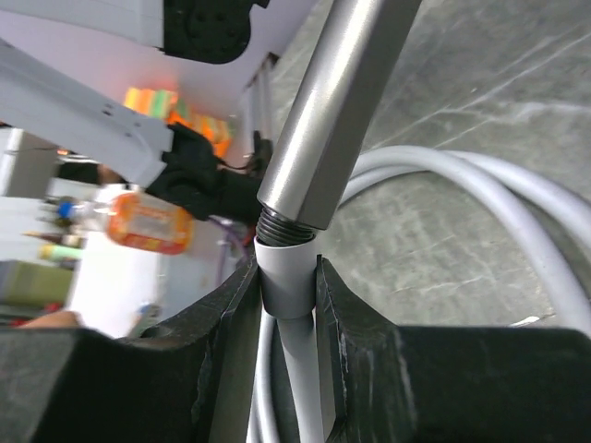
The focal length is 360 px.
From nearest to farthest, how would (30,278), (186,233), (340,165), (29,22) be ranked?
(340,165)
(29,22)
(186,233)
(30,278)

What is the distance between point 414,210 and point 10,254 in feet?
8.572

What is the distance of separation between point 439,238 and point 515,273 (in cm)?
5.7

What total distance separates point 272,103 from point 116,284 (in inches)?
59.02

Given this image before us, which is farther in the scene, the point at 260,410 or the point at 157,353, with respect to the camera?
the point at 260,410

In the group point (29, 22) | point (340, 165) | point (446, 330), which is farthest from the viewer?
point (29, 22)

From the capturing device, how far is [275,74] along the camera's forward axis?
1.944 feet

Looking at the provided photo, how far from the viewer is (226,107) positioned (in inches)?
28.11

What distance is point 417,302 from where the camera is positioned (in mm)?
249

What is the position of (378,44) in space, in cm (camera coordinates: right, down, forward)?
(2.2, -5.1, 10.4)

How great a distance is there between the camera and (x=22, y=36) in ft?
1.767

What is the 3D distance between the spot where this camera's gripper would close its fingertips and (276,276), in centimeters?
2.5

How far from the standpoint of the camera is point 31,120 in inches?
12.82

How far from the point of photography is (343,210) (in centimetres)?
34.5

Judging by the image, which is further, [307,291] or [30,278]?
[30,278]

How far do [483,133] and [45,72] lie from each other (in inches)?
14.56

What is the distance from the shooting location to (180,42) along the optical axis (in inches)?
10.75

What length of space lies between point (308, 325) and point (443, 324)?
5.18 inches

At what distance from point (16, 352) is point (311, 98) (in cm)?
9.3

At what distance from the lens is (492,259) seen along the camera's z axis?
212 millimetres

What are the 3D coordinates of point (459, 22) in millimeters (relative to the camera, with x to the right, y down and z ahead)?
(124, -155, 283)

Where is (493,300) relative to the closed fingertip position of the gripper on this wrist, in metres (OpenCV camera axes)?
(0.115, 0.028, 0.057)

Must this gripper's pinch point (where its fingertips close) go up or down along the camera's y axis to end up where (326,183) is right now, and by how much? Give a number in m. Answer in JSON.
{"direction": "up", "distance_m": 0.030}

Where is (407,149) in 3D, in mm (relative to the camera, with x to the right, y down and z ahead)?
(74, -49, 256)

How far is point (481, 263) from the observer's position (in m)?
0.218

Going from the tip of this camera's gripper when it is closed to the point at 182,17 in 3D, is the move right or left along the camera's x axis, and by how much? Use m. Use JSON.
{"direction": "left", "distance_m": 0.081}

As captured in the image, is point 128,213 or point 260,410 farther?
point 128,213
